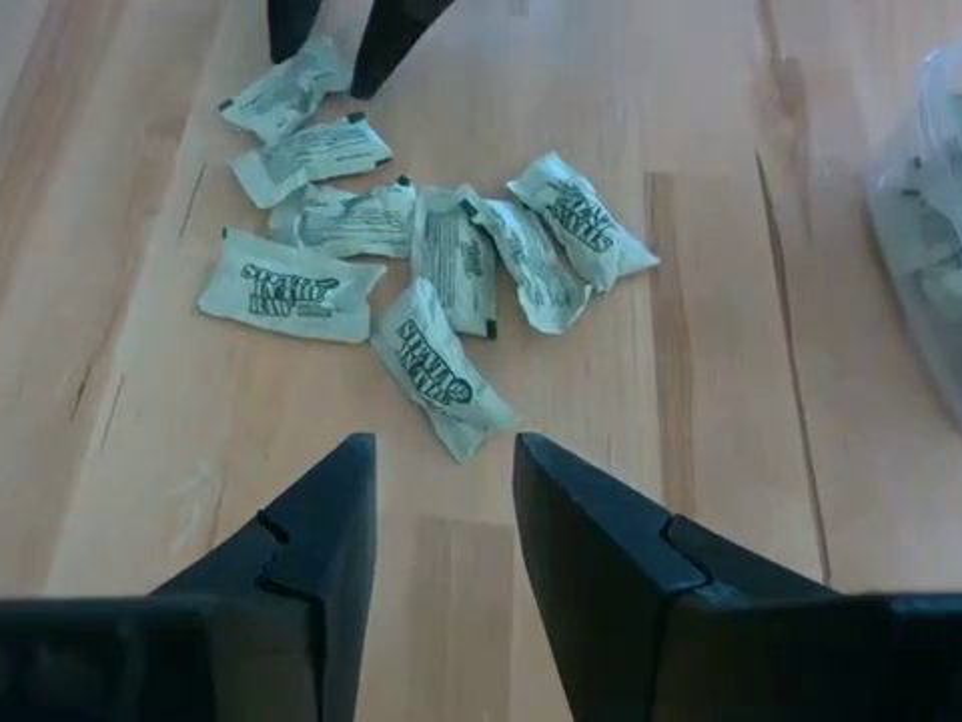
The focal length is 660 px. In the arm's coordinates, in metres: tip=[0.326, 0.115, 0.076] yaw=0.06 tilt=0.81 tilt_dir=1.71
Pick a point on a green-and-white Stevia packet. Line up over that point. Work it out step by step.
Green-and-white Stevia packet: at (283, 289)
Going straight down, the gripper lands at: (458, 553)
Error right in the picture ≈ -0.054 m
Error up in the picture ≈ 0.081 m
Picture right, in the arm's axes = (cos(yaw), sin(yaw)) = (cos(0.06), sin(0.06)) = (0.998, 0.060)
Picture up, in the arm's axes = (-sin(yaw), cos(yaw)) = (-0.060, 0.998)
Move = error right · picture right + error up · picture up = -0.054 · (0.998, 0.060) + 0.081 · (-0.060, 0.998) = (-0.059, 0.078) m
Goal = tip + move = (0.326, 0.115) + (-0.059, 0.078) = (0.267, 0.193) m
Distance to move = √((-0.059)² + 0.078²) = 0.098 m
Lined up to begin with (within 0.02 m)? 0.098 ≥ 0.02, so no
